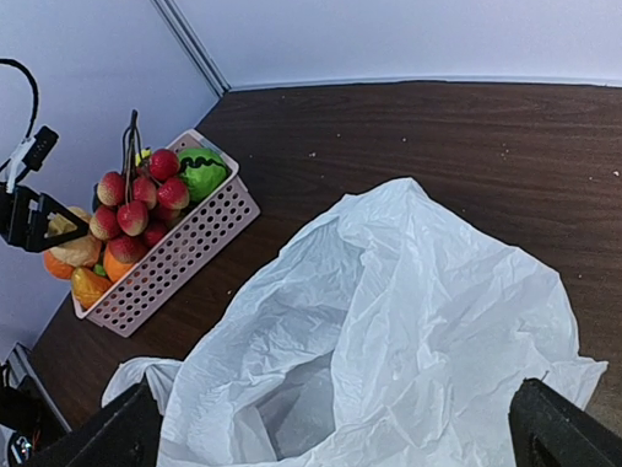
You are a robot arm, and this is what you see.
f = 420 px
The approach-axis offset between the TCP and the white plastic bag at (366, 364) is 0.109 meters.
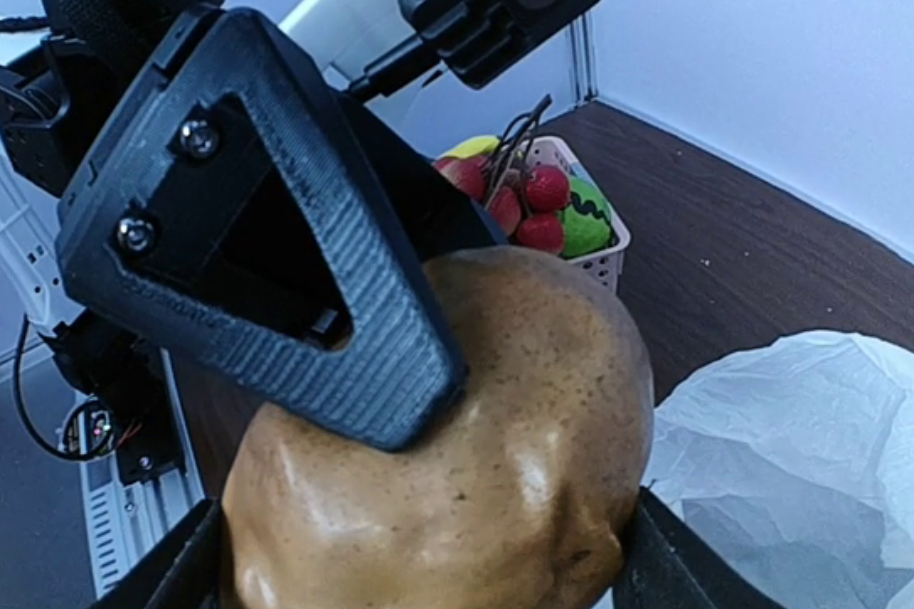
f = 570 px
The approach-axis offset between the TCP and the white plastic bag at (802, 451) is 0.092 meters.
